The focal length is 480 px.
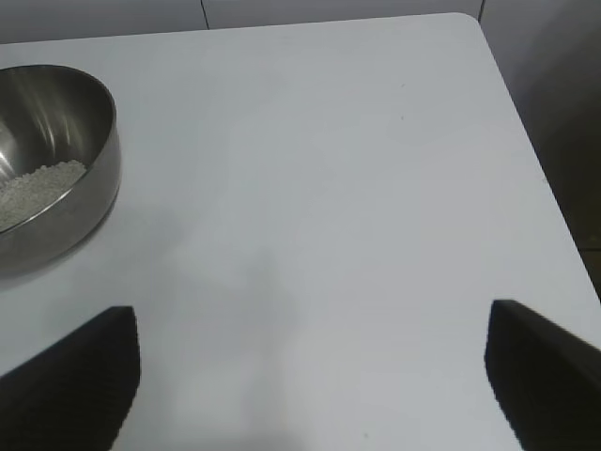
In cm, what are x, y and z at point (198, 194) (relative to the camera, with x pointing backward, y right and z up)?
(-42.0, -9.2, 1.8)

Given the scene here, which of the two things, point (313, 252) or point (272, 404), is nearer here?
point (272, 404)

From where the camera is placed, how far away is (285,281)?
36.1 centimetres

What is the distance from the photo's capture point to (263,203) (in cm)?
41.0

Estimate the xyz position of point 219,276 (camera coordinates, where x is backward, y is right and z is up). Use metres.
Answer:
(-0.367, -0.064, -0.047)

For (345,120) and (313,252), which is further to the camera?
(345,120)

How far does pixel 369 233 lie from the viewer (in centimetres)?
38.4

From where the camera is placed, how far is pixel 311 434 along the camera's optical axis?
296mm

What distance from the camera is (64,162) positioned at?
45.7 cm

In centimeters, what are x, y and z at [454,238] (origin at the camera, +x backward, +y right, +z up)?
(-37.7, 11.7, -1.8)

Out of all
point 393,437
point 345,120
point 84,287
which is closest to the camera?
point 393,437

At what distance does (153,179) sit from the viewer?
1.423 feet

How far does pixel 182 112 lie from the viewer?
1.611 feet

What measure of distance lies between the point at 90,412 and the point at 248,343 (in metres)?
0.24

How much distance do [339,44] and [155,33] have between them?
0.817 ft

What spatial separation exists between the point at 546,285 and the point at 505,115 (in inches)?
7.36

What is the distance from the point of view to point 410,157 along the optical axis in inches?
17.10

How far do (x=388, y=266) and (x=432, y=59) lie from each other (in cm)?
27.5

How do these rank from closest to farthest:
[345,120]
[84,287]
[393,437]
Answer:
[393,437]
[84,287]
[345,120]

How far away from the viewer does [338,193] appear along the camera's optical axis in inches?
16.27

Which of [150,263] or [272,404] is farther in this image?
[150,263]

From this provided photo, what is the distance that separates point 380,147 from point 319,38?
19.6cm

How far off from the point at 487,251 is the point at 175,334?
0.782ft
